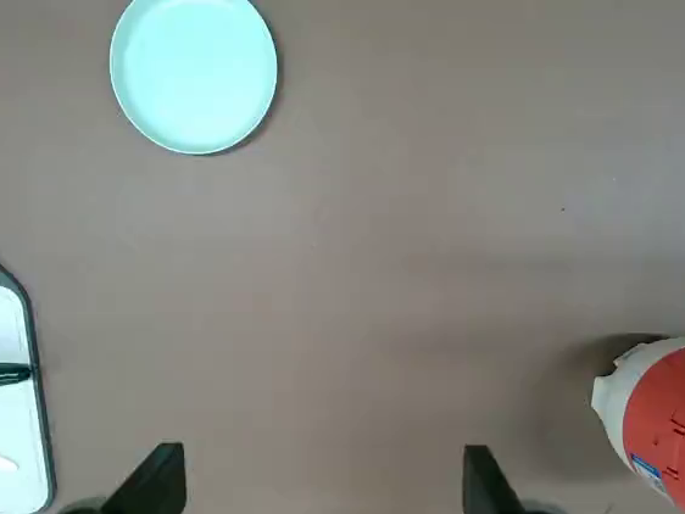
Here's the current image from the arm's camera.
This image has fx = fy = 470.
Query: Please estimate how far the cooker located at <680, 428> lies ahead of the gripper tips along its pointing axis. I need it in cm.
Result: 26.9
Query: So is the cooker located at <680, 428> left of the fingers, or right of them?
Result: right
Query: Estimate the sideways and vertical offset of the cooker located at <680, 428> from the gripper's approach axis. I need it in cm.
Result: right by 30.6 / down by 10.2
